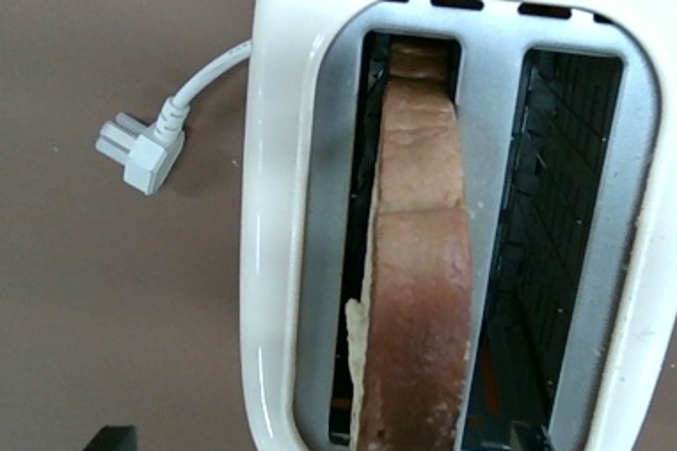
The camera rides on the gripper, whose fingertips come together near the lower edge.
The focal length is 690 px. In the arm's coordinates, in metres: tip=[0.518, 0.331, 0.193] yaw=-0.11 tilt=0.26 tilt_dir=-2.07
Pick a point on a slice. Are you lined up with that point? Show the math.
Slice: pixel (407, 329)
Where the gripper would land: (349, 342)
Gap right in the image ≈ 0.021 m
Gap up in the image ≈ 0.049 m
Image right, in the arm's axes = (cos(yaw), sin(yaw)) = (cos(-0.11), sin(-0.11)) = (0.994, -0.110)
Image up, in the arm's axes = (-sin(yaw), cos(yaw)) = (0.110, 0.994)
Move = gap right × image right + gap up × image up = 0.021 × (0.994, -0.110) + 0.049 × (0.110, 0.994) = (0.026, 0.046) m
Goal = tip + move = (0.518, 0.331) + (0.026, 0.046) = (0.544, 0.377) m
Length of the move = √(0.026² + 0.046²) = 0.053 m
Lined up (within 0.02 m)? 0.053 ≥ 0.02, so no
